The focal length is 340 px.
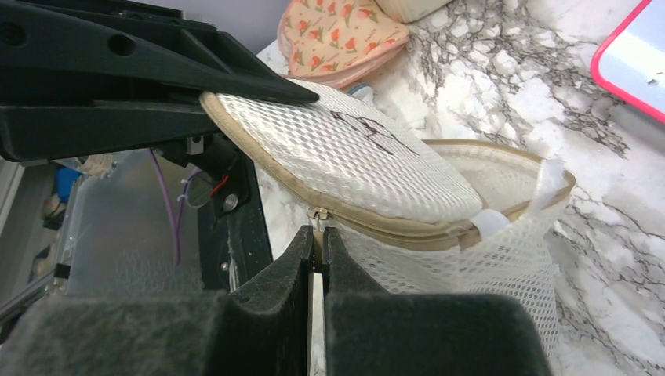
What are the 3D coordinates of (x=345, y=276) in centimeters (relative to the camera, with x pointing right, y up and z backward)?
(0.3, -2.2, -8.8)

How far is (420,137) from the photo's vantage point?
41.1cm

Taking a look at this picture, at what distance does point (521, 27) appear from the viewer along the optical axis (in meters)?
0.402

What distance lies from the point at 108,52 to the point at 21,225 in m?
2.603

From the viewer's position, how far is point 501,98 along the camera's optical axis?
1.235 ft

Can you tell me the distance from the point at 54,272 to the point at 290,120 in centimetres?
81.3

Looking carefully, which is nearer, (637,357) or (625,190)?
(637,357)

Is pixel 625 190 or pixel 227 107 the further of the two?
pixel 625 190

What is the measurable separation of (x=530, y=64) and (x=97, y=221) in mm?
853

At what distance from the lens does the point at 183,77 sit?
13.9 cm

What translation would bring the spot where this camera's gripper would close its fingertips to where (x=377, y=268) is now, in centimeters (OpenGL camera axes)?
(2.7, -1.8, -1.1)

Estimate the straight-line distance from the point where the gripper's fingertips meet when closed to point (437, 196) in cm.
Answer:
5.6

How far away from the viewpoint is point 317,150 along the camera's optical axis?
13.9 centimetres

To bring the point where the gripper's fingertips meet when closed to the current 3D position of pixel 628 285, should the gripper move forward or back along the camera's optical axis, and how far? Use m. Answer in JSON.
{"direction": "forward", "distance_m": 0.107}

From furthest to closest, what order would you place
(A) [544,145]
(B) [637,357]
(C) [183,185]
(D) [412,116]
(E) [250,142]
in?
(C) [183,185], (D) [412,116], (A) [544,145], (B) [637,357], (E) [250,142]

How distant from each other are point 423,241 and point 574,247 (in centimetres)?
21.5

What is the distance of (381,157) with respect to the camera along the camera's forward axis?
0.159 metres

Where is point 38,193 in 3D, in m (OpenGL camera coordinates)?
(-1.937, -0.018, -2.190)

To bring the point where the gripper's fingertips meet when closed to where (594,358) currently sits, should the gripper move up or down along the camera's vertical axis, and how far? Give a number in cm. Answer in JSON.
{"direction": "down", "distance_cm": 10.7}

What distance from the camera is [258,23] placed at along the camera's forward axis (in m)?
0.687

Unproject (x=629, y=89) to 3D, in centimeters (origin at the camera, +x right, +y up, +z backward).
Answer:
(24.1, 8.3, -27.5)

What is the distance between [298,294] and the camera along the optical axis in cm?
7.6

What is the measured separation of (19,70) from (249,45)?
25.61 inches

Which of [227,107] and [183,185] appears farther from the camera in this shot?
[183,185]

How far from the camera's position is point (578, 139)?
318mm

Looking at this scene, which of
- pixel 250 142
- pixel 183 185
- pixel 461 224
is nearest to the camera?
pixel 250 142

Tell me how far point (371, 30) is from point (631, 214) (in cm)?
38.4
